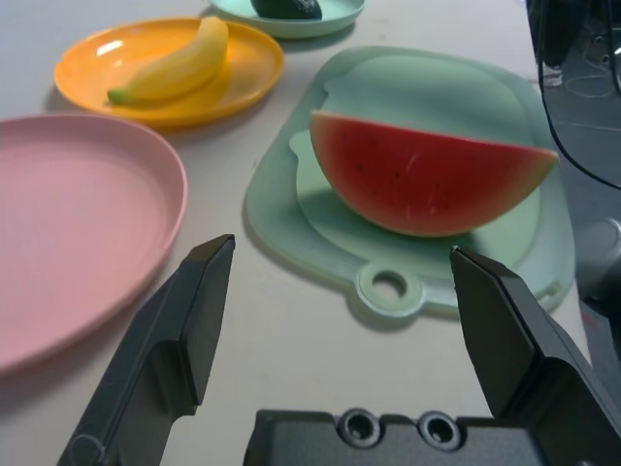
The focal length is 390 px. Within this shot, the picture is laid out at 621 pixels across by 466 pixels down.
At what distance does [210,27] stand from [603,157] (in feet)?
6.121

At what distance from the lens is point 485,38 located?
448 millimetres

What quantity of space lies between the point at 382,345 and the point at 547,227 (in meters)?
0.136

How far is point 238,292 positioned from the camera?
0.207 m

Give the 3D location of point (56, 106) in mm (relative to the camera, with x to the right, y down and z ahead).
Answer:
(-218, -111, 326)

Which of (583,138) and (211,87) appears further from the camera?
(583,138)

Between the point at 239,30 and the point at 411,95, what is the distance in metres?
0.197

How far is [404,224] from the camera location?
0.716ft

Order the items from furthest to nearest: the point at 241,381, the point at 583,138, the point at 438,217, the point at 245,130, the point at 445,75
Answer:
the point at 583,138 > the point at 445,75 > the point at 245,130 > the point at 438,217 > the point at 241,381

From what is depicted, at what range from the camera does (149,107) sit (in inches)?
12.62

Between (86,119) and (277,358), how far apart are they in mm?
221

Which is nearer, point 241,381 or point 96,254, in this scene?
point 241,381

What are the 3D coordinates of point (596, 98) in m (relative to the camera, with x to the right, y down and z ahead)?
(1.467, -0.703, 1.957)

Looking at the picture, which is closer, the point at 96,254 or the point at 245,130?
the point at 96,254

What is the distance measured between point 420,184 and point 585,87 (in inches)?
95.45

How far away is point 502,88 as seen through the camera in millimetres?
360

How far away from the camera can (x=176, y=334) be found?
0.262ft

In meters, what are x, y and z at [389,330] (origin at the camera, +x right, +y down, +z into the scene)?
(0.040, 0.048, 0.193)

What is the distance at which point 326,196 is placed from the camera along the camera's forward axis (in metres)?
0.251

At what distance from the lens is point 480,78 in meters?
0.375

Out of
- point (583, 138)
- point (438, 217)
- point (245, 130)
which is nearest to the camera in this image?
point (438, 217)

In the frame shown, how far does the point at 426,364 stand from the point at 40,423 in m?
0.172

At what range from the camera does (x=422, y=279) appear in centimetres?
20.8
